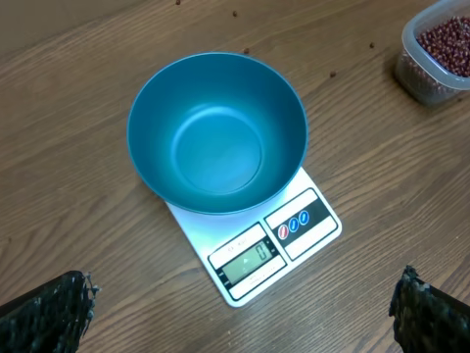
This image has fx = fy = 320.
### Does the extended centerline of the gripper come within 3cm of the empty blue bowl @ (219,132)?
no

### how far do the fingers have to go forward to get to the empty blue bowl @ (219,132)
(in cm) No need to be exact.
28cm

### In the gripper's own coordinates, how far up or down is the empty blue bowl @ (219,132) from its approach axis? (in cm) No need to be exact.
down 4cm

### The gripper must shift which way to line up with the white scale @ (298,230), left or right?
right

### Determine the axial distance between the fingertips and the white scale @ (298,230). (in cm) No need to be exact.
22cm

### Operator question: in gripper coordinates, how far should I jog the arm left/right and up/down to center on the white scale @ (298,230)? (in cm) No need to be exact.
right 6cm, down 13cm

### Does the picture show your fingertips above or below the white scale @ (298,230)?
below

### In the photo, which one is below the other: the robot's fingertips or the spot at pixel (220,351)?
the spot at pixel (220,351)

